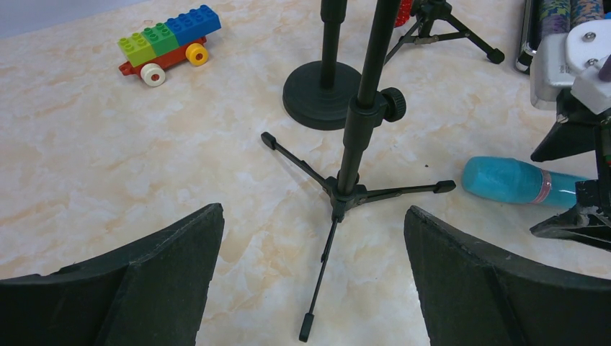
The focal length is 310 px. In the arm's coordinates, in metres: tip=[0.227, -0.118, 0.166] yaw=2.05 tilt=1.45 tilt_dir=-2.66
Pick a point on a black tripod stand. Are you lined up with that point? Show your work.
Black tripod stand: pixel (374, 106)
Where the gripper would land if lowered straight down: (311, 289)
Gap right in the picture ≈ 0.037 m
Gap up in the picture ≈ 0.070 m
Picture right, in the arm's axes = (cos(yaw), sin(yaw)) = (cos(2.05), sin(2.05)) = (-0.461, 0.887)
Picture up, in the arm's axes = (-sin(yaw), cos(yaw)) = (-0.887, -0.461)
Move = gap right × picture right + gap up × picture up = 0.037 × (-0.461, 0.887) + 0.070 × (-0.887, -0.461) = (-0.079, 0.001) m
Target = tip + move = (0.227, -0.118) + (-0.079, 0.001) = (0.148, -0.117) m
Length of the move = √((-0.079)² + 0.001²) = 0.079 m
Lined up (within 0.02 m)? 0.079 ≥ 0.02, so no
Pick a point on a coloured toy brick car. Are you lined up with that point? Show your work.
Coloured toy brick car: pixel (168, 43)
Where the gripper would land if lowered straight down: (311, 289)
Gap right in the picture ≈ -0.183 m
Gap up in the picture ≈ 0.290 m
Picture right, in the arm's axes = (cos(yaw), sin(yaw)) = (cos(2.05), sin(2.05)) = (-0.461, 0.887)
Picture up, in the arm's axes = (-sin(yaw), cos(yaw)) = (-0.887, -0.461)
Move = gap right × picture right + gap up × picture up = -0.183 × (-0.461, 0.887) + 0.290 × (-0.887, -0.461) = (-0.173, -0.296) m
Target = tip + move = (0.227, -0.118) + (-0.173, -0.296) = (0.054, -0.414) m
Length of the move = √((-0.173)² + (-0.296)²) = 0.343 m
Lined up (within 0.02 m)? 0.343 ≥ 0.02, so no
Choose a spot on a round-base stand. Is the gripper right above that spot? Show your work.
Round-base stand: pixel (315, 104)
Where the gripper would land if lowered straight down: (311, 289)
Gap right in the picture ≈ 0.005 m
Gap up in the picture ≈ 0.208 m
Picture right, in the arm's axes = (cos(yaw), sin(yaw)) = (cos(2.05), sin(2.05)) = (-0.461, 0.887)
Picture up, in the arm's axes = (-sin(yaw), cos(yaw)) = (-0.887, -0.461)
Move = gap right × picture right + gap up × picture up = 0.005 × (-0.461, 0.887) + 0.208 × (-0.887, -0.461) = (-0.187, -0.091) m
Target = tip + move = (0.227, -0.118) + (-0.187, -0.091) = (0.040, -0.209) m
Length of the move = √((-0.187)² + (-0.091)²) = 0.208 m
Lined up (within 0.02 m)? 0.208 ≥ 0.02, so no
